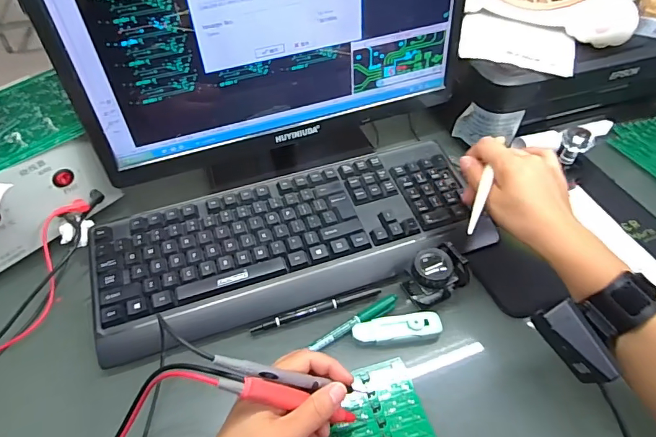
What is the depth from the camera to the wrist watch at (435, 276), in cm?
44.5
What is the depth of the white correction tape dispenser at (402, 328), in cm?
42.8
